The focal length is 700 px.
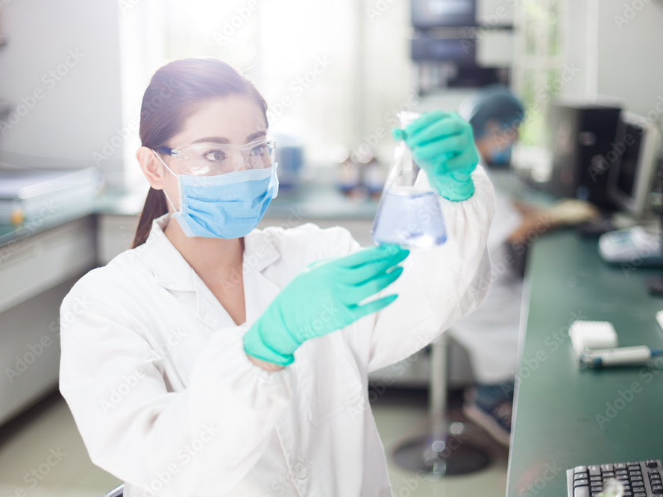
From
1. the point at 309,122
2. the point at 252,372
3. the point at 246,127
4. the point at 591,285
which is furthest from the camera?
the point at 309,122

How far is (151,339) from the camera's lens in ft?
3.62

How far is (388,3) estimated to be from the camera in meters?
3.60

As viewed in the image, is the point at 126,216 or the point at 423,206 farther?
the point at 126,216

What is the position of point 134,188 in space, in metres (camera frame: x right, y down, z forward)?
(-1.02, -0.31, 3.63)

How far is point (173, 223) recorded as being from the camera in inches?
49.3

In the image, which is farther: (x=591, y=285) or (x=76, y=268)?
(x=76, y=268)

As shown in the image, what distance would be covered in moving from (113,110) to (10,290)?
1282 millimetres

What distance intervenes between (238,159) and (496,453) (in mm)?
2180

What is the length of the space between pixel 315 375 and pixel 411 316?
0.20 meters

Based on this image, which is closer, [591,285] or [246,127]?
[246,127]

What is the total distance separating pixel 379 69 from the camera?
371 centimetres

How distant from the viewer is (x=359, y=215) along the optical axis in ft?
10.3

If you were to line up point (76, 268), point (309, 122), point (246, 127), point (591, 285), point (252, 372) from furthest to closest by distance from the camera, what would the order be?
point (309, 122)
point (76, 268)
point (591, 285)
point (246, 127)
point (252, 372)

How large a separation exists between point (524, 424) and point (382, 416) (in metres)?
1.79

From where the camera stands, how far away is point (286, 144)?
3508 mm

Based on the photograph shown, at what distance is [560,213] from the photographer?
319 centimetres

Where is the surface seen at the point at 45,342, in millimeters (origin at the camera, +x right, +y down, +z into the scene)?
(-894, 294, 2190)

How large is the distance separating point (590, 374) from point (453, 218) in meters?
0.82

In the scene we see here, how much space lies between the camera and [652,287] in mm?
2326

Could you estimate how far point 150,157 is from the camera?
116 cm

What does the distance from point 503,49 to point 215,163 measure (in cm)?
252

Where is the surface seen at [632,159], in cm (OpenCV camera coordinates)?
(131, -39, 303)
